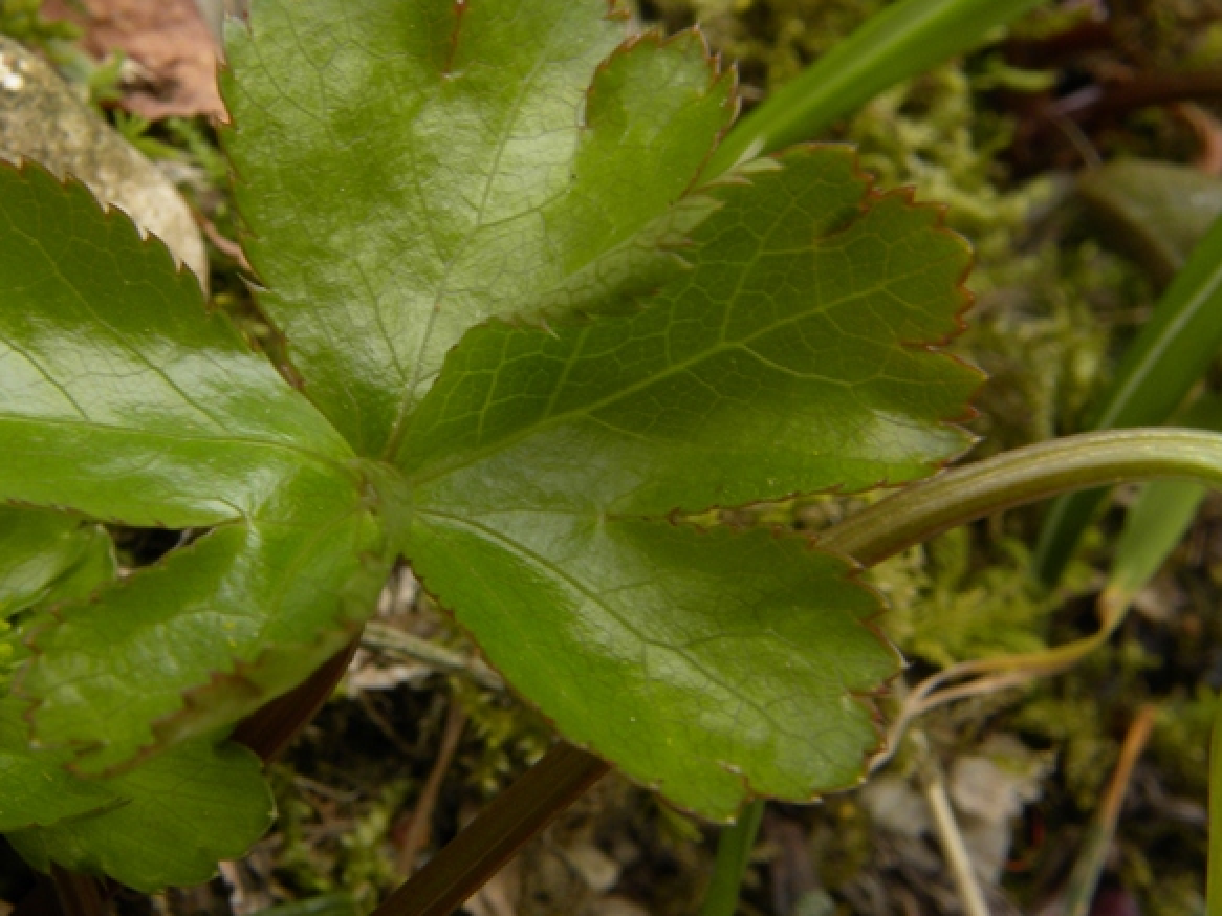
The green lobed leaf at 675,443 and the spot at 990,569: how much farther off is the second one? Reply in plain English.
Close to 5.2 cm.

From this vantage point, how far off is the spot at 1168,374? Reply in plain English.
Looks like 12.0 cm.

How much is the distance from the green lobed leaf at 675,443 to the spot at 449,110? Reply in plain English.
Best guess: 2.0 cm.

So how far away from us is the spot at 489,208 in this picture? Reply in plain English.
The spot at 489,208 sits about 8.2 cm away.

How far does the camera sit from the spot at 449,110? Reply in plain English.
Maybe 8.2 cm.

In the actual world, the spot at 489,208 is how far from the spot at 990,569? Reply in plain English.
That's roughly 6.8 cm.

